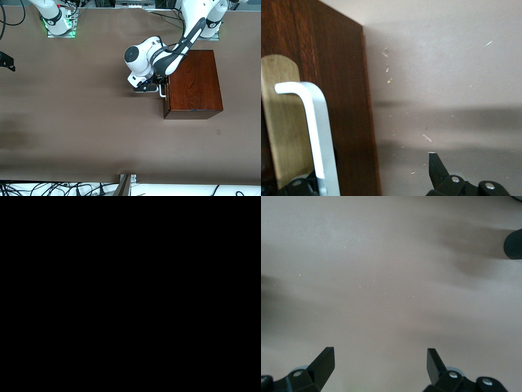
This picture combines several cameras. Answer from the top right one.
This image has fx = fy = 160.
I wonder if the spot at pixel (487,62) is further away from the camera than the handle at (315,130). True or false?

True.

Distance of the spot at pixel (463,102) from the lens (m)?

Looks like 0.214 m.

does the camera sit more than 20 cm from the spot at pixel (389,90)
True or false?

True.

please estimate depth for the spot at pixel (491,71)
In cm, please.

I'd say 19.7 cm.

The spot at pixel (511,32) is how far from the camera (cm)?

Estimated at 18.4 cm.

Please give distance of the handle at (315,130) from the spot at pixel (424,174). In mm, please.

Approximately 199 mm.

